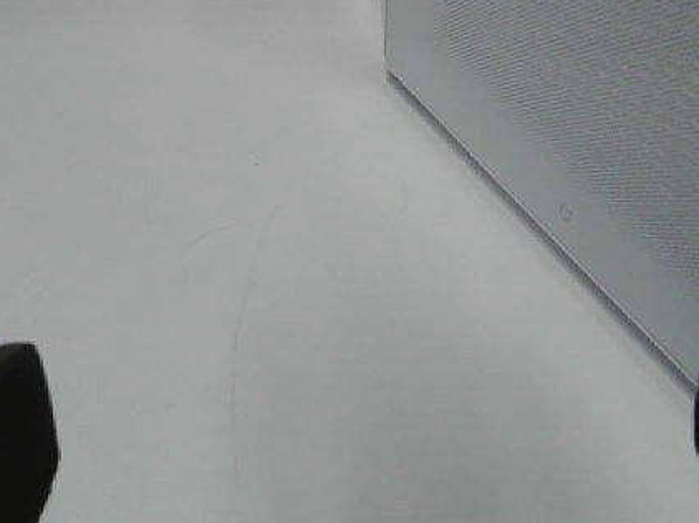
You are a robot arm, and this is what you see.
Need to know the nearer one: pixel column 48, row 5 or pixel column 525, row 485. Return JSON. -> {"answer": "pixel column 525, row 485"}
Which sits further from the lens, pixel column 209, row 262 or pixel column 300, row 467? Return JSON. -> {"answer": "pixel column 209, row 262"}
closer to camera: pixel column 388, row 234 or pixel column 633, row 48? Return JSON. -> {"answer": "pixel column 633, row 48"}
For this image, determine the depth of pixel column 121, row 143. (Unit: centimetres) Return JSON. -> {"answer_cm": 52.3}
